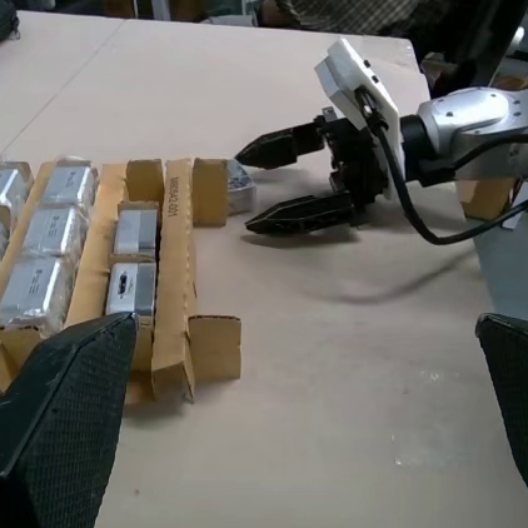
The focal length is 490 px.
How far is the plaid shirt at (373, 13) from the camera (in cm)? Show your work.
True span ≈ 28.4 cm
Edges: (285, 13), (446, 13)
Span in pixels = 446 - 285 = 161 px
Depth = focal length * true span / span in pixels = 490 * 28.4 / 161 = 86.4 cm
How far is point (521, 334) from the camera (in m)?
0.085
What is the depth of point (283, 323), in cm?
28.3
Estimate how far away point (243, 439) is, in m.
0.228
